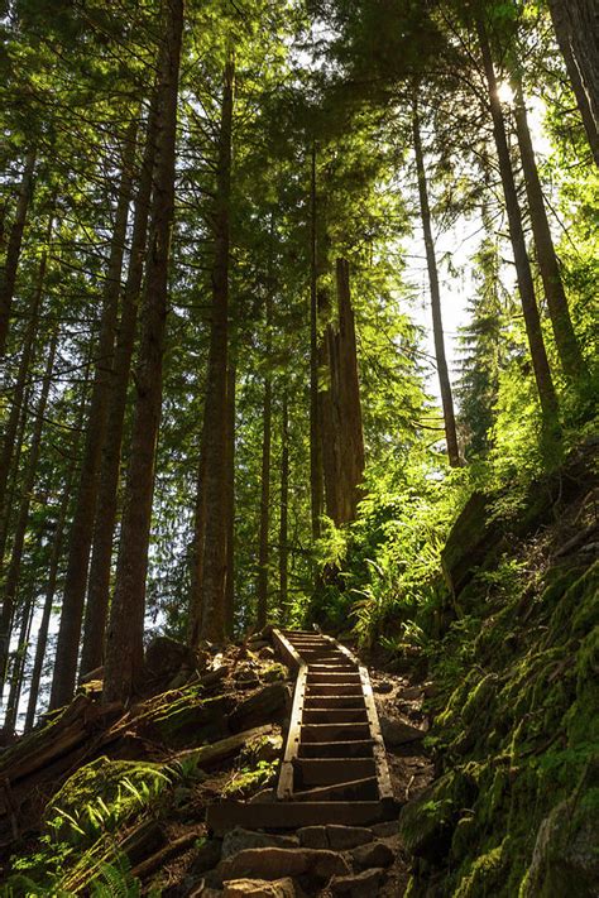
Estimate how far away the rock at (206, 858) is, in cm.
412.7
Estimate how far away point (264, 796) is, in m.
4.629
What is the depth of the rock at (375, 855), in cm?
372.7
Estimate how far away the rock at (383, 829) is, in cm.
407.4
